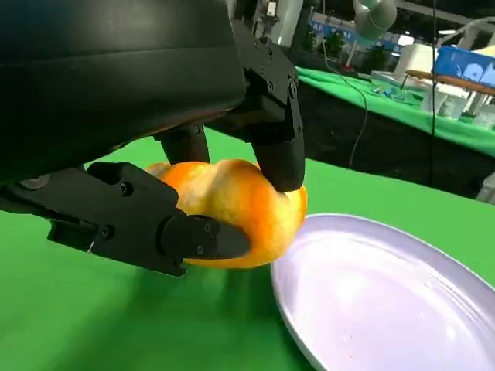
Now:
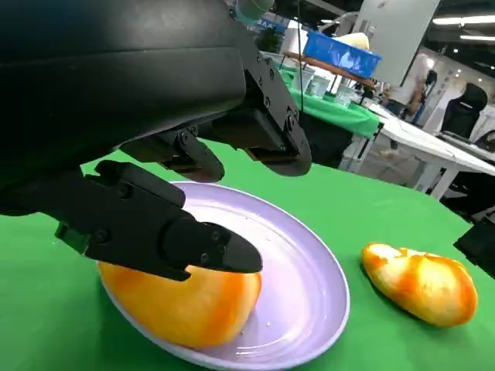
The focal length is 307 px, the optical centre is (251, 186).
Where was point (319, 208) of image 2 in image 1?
[478, 251]
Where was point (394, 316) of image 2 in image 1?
out of view
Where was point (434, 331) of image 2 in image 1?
out of view
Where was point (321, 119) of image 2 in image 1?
[456, 143]
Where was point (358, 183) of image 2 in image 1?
out of view
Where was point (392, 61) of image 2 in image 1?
out of view
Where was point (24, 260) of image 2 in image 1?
[205, 286]
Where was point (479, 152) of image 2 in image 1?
out of view
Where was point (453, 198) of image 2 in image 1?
out of view
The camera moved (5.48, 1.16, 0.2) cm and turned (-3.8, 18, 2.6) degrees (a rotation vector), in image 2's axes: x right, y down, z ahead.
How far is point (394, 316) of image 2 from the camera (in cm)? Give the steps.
Same point in image 1: out of view, so can't triangulate
Depth ≈ 26.8 cm
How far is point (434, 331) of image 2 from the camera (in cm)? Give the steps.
Same point in image 1: out of view, so can't triangulate
Depth ≈ 26.6 cm
